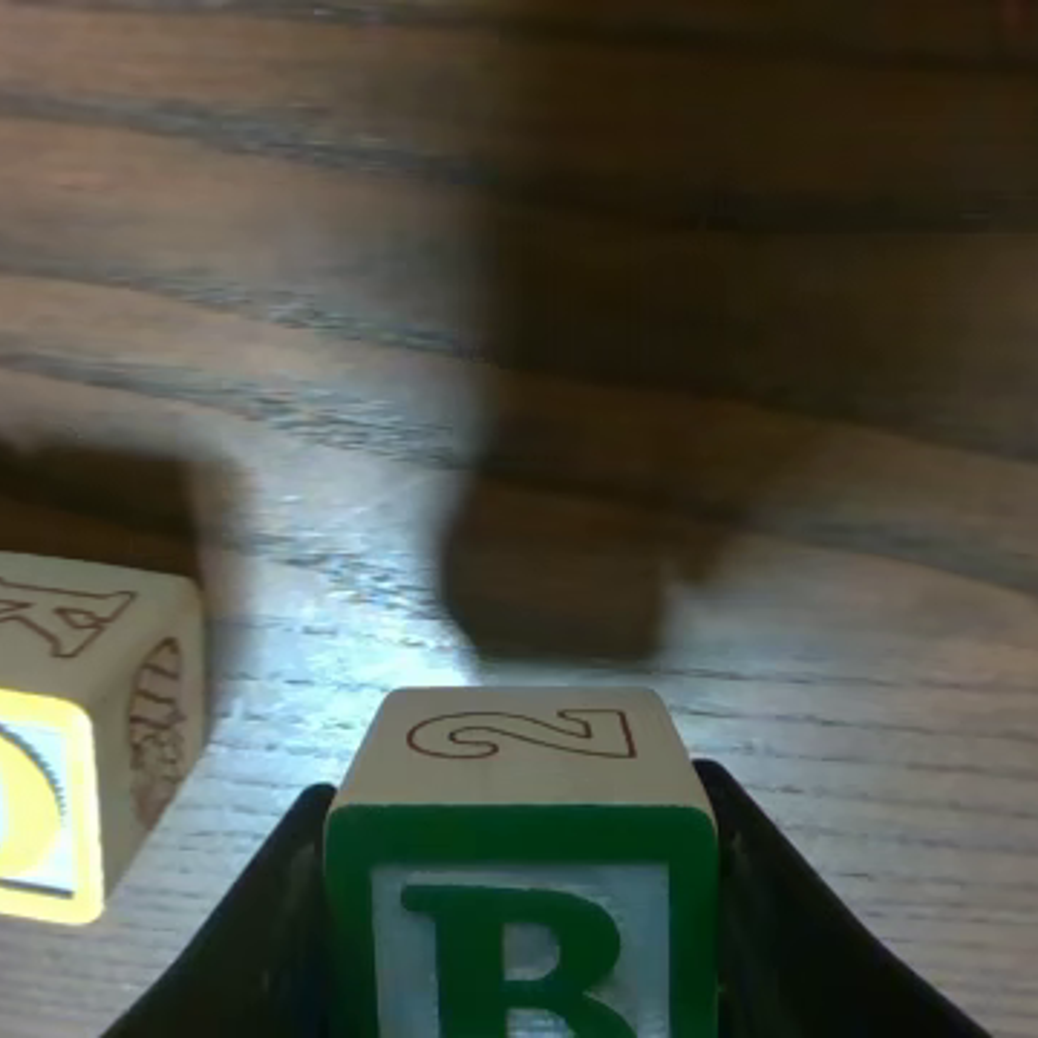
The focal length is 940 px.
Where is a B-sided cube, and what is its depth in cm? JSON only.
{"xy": [520, 826], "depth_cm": 7.6}
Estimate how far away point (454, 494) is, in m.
0.113
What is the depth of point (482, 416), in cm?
10.9
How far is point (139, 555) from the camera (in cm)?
12.0
